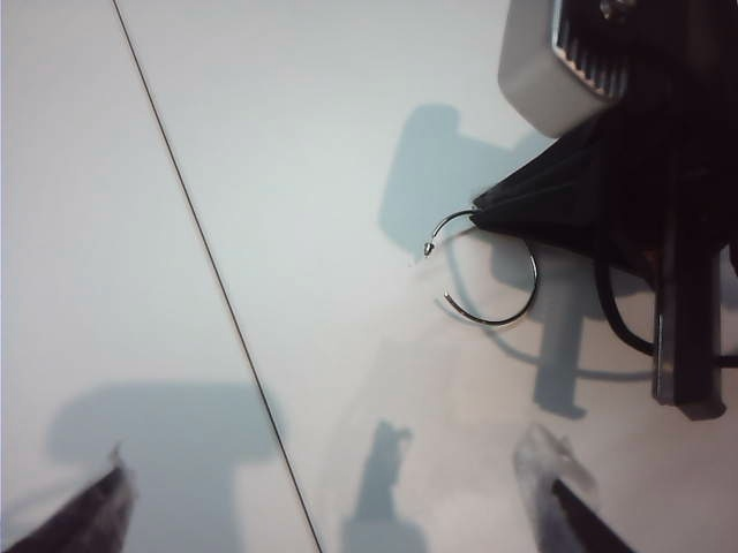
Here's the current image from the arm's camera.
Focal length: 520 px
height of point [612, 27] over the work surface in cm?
13.0
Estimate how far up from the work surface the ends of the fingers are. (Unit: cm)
12.3
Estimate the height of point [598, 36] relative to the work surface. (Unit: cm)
12.8
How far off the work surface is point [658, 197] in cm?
8.0
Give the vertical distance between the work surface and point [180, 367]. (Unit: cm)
0.0
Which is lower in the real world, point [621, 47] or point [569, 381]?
point [569, 381]
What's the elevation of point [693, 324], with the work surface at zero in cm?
8.2
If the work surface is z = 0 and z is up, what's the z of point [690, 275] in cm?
8.2
